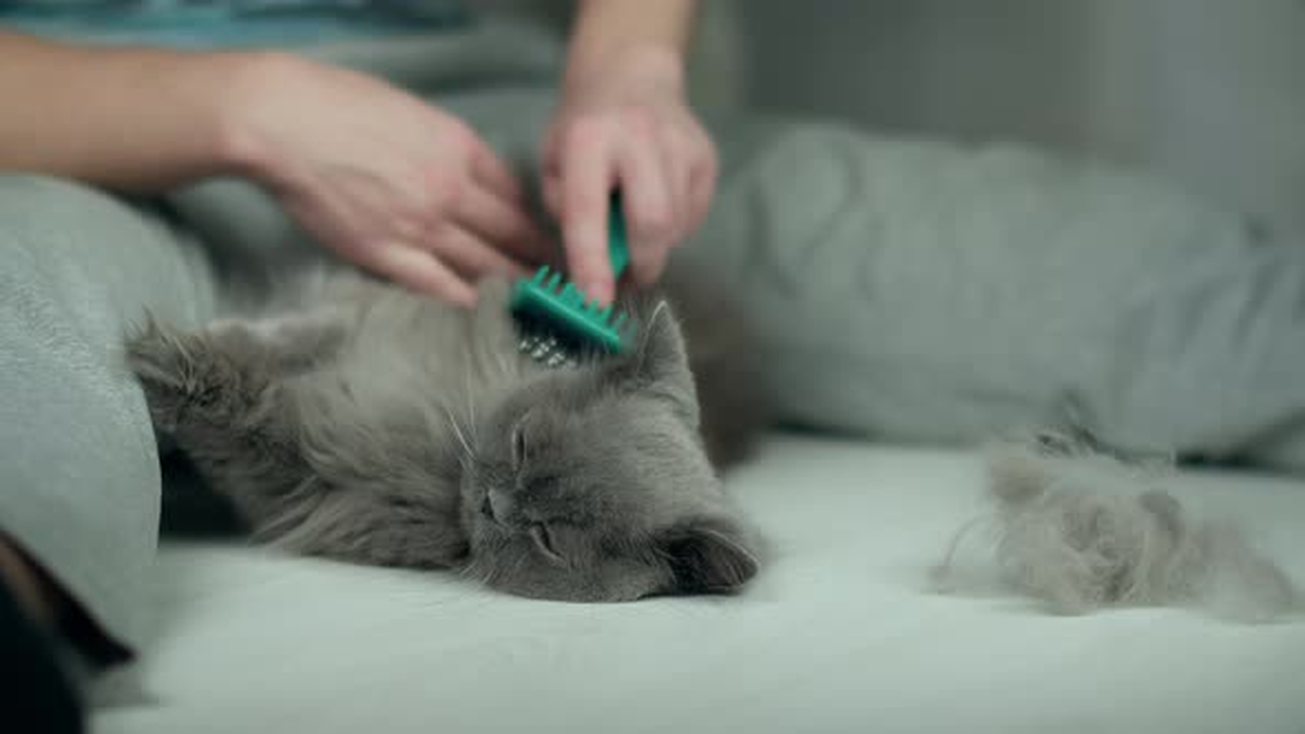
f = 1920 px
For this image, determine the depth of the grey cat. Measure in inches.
33.8
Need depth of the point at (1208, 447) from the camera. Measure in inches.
39.4
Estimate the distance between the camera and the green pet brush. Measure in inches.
34.4
